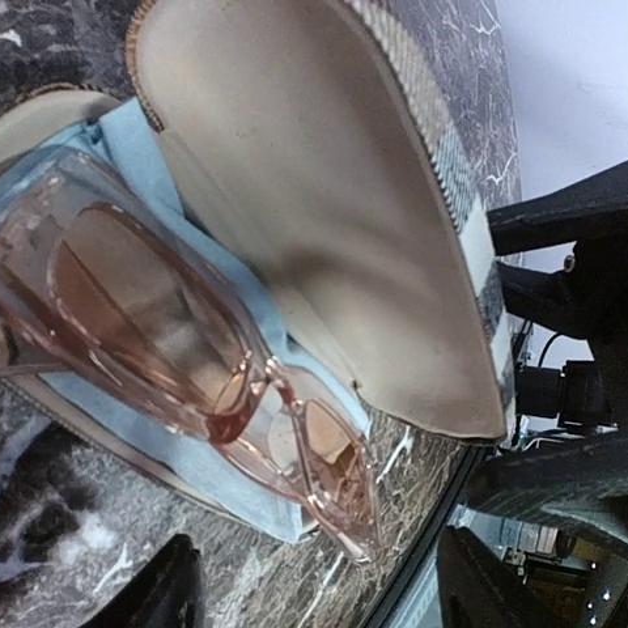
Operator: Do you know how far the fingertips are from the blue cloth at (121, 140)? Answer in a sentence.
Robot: Distance from the claw tips to the blue cloth is estimated at 3.9 inches.
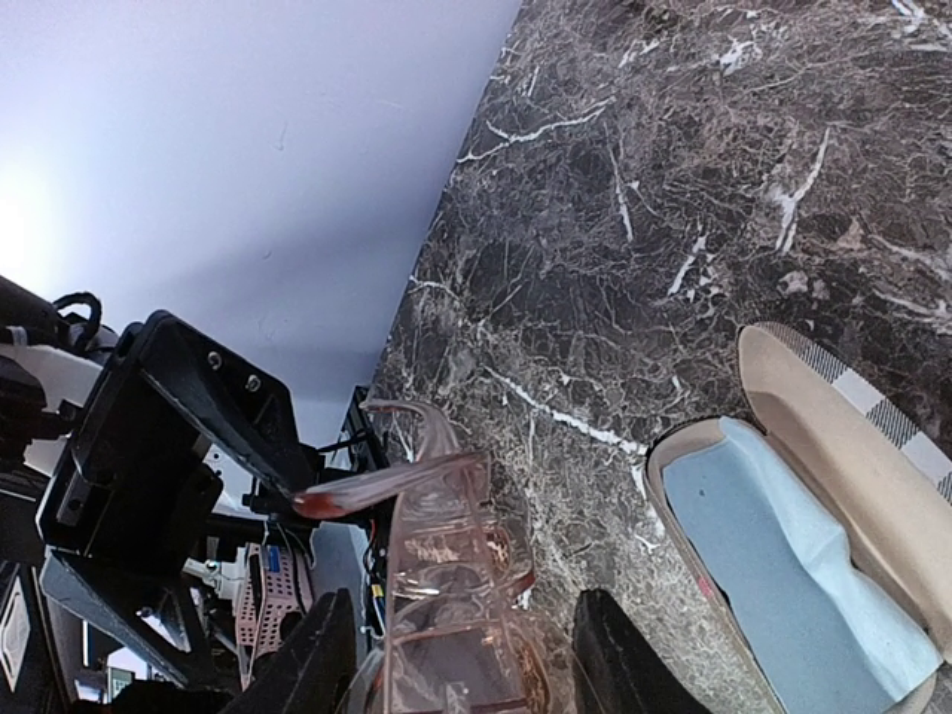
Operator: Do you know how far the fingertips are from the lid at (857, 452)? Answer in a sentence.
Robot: Distance from the claw tips to the lid at (857, 452) is estimated at 5.5 inches.
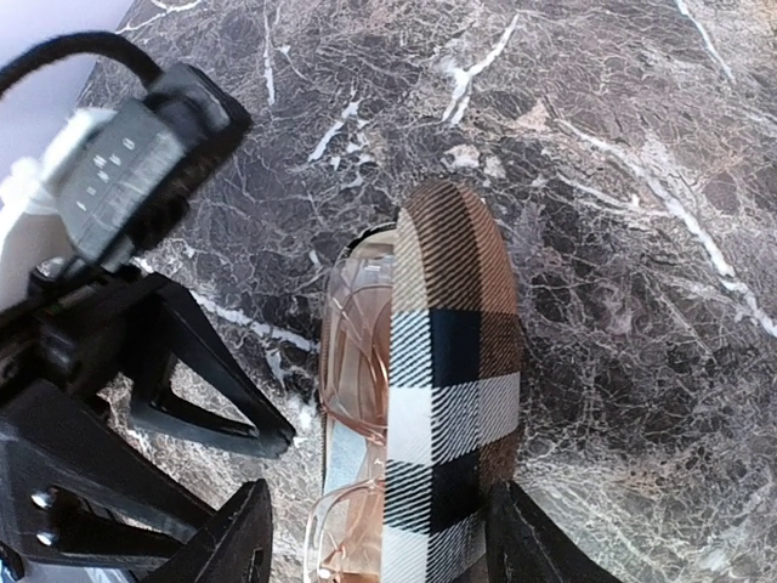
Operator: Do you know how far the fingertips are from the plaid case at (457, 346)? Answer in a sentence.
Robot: Distance from the claw tips to the plaid case is estimated at 1.8 inches.
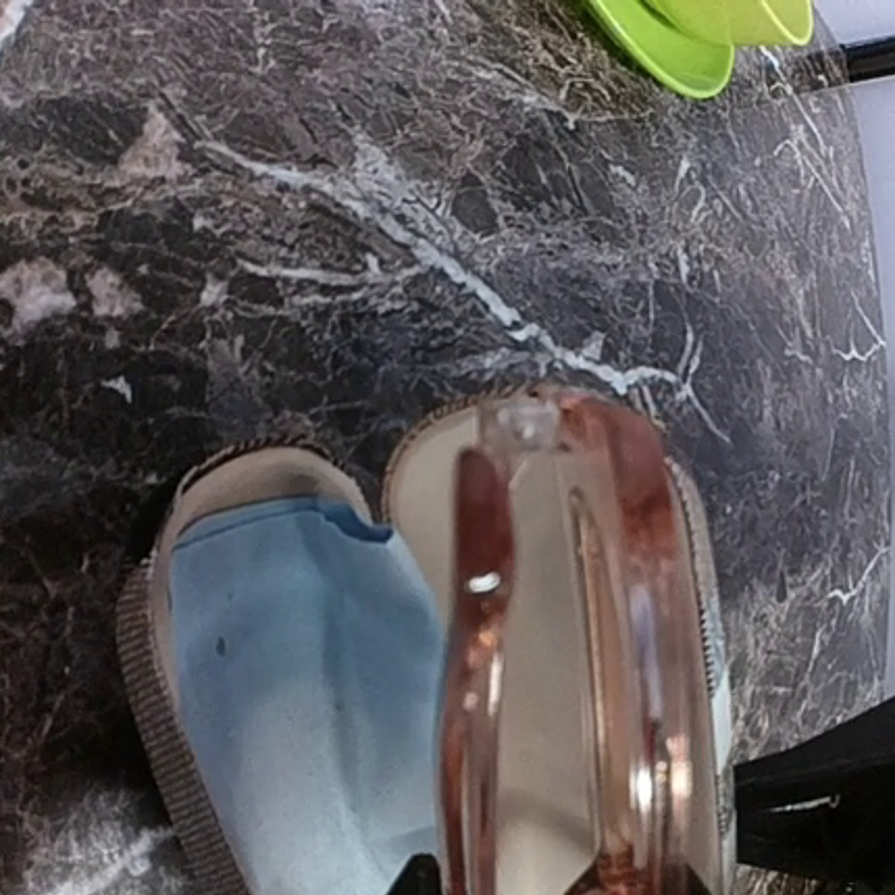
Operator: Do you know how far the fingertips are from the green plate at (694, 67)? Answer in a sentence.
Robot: Distance from the claw tips to the green plate is estimated at 11.1 inches.
